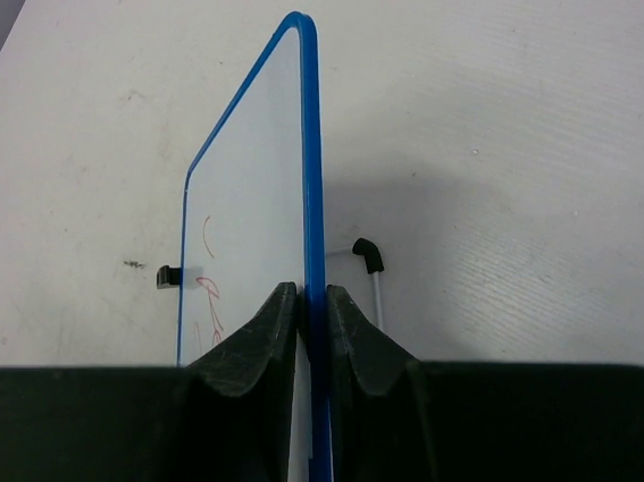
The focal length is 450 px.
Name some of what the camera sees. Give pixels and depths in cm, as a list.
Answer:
- black cap [374,269]: 28.2 cm
- board [250,176]: 20.3 cm

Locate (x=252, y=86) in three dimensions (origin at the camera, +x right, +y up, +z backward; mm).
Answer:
(-33, 74, -212)

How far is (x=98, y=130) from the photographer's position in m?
0.436

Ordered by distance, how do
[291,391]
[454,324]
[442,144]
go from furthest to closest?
1. [442,144]
2. [454,324]
3. [291,391]

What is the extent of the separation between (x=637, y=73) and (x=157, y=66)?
379 millimetres

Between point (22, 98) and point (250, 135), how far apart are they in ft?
1.508

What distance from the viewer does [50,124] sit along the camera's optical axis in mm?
476

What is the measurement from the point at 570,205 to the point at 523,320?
67mm

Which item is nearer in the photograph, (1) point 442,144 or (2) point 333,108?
(1) point 442,144

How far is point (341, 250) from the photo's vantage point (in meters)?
0.298

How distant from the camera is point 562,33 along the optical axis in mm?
262

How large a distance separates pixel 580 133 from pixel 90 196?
40.6 cm

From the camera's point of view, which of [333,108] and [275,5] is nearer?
[333,108]

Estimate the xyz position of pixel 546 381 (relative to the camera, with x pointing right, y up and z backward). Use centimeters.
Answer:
(1.7, -1.1, -3.4)

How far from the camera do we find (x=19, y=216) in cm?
46.7

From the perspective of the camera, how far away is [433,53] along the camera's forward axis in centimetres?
29.6

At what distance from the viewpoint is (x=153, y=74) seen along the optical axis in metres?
0.416

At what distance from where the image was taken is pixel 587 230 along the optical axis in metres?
0.238
